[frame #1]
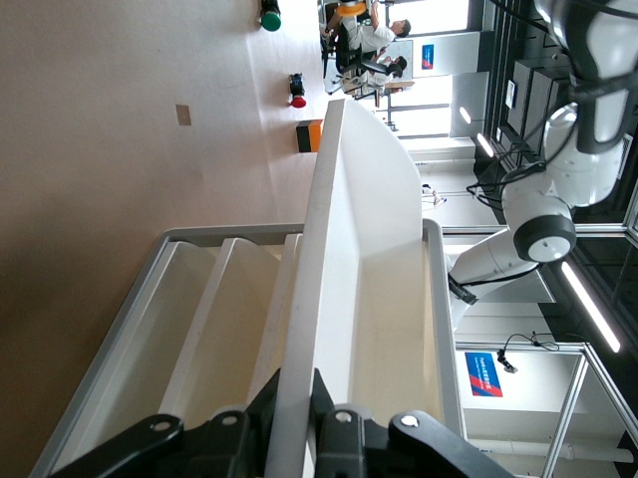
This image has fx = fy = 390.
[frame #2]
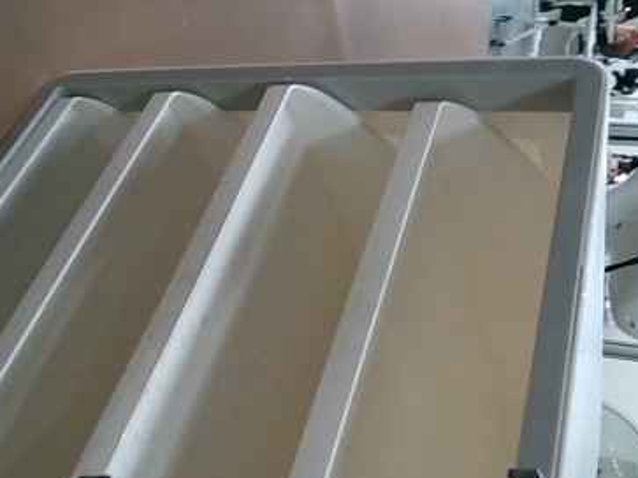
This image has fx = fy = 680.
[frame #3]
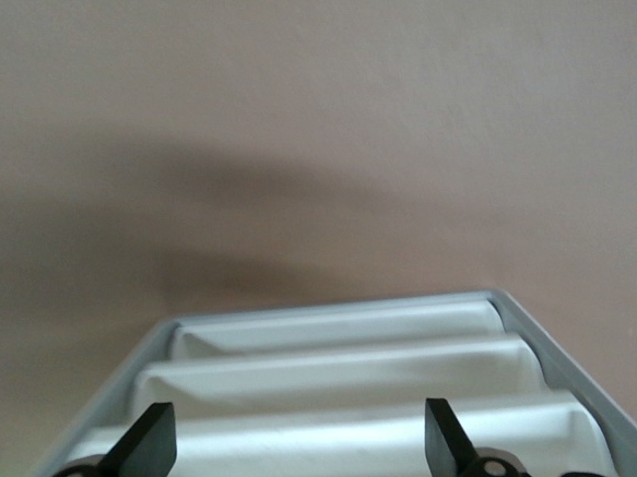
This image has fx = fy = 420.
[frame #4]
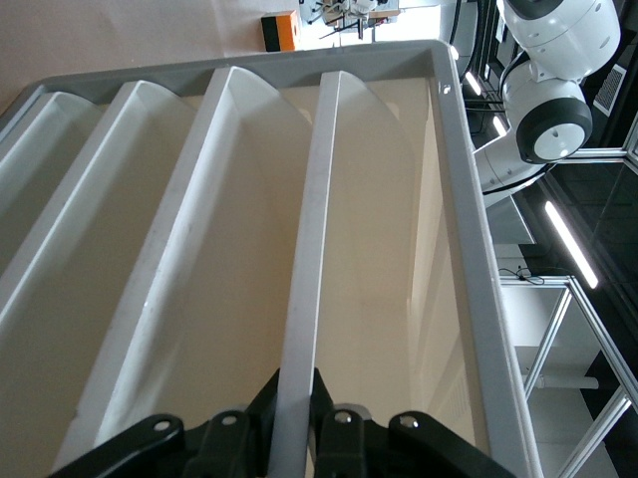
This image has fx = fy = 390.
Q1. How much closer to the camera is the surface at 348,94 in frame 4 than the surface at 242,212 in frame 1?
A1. 0.401 m

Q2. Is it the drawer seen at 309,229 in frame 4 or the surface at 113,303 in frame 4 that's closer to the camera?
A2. the drawer seen at 309,229 in frame 4

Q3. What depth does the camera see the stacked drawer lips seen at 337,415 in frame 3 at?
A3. 0.209 m

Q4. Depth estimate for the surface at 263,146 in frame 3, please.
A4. 0.316 m

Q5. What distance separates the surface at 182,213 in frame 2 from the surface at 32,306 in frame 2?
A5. 0.087 m

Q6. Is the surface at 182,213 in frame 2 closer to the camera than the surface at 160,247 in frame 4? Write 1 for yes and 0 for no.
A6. 0

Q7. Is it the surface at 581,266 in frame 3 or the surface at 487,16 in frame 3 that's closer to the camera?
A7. the surface at 487,16 in frame 3

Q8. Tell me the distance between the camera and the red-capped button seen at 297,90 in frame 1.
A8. 0.943 m

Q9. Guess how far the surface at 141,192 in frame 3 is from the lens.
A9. 0.328 m

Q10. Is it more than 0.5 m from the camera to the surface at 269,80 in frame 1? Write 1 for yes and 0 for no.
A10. 1

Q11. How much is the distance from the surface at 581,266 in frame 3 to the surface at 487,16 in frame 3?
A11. 0.206 m

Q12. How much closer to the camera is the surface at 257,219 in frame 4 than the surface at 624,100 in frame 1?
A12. 0.203 m

